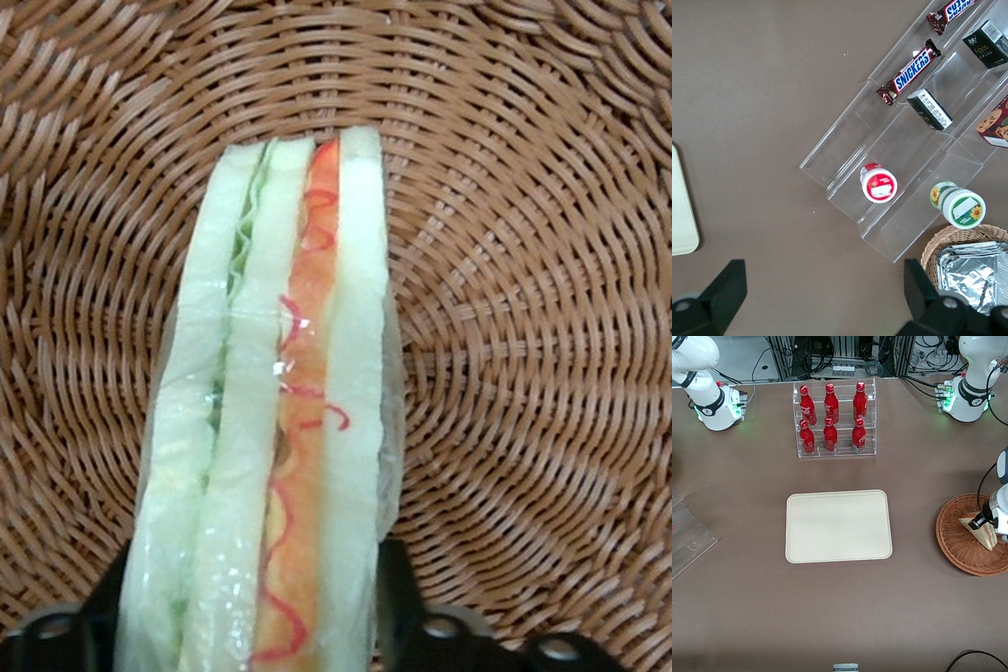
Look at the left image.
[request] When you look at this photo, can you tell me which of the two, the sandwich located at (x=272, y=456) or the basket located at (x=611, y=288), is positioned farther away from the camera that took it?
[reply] basket
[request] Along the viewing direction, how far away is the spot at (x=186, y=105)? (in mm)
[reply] 199
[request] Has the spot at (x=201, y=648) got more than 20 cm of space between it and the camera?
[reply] No
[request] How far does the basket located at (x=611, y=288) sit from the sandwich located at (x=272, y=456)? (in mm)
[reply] 128
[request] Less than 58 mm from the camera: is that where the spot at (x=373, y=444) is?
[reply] No
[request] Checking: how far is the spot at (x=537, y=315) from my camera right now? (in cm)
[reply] 20.2
